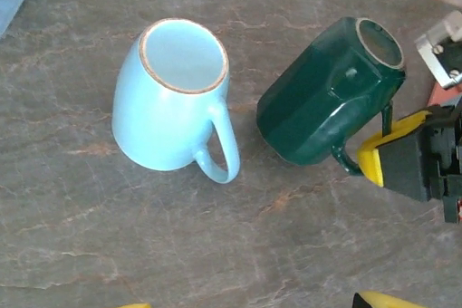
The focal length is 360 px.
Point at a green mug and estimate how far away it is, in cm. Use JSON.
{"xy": [343, 81], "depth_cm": 24.9}
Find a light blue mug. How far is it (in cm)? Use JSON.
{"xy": [170, 105], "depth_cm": 22.1}
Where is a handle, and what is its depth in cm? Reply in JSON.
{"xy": [218, 110], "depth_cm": 23.2}
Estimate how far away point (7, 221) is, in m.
0.250
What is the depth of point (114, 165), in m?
0.290
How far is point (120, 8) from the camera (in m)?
0.336
